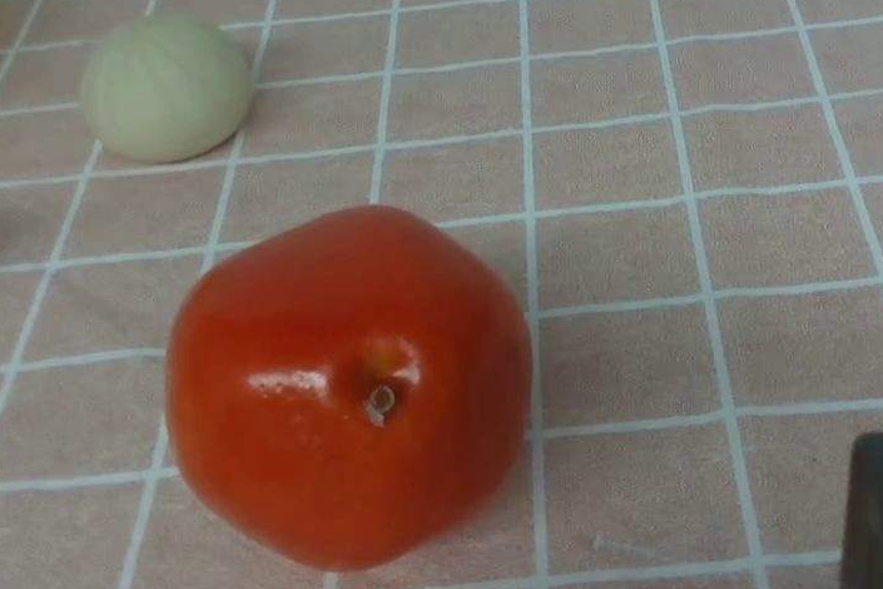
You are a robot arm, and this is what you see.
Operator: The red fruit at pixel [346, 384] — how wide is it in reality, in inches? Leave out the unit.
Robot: 3.1
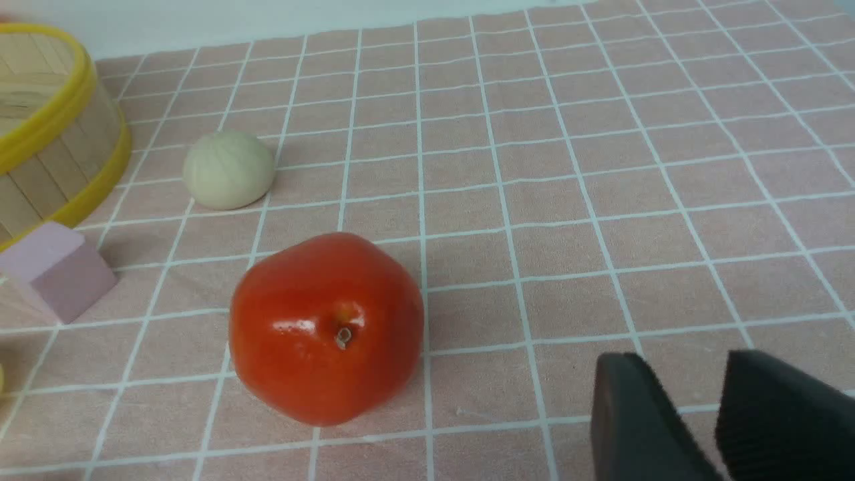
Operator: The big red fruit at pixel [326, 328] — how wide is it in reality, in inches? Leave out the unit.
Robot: 3.1
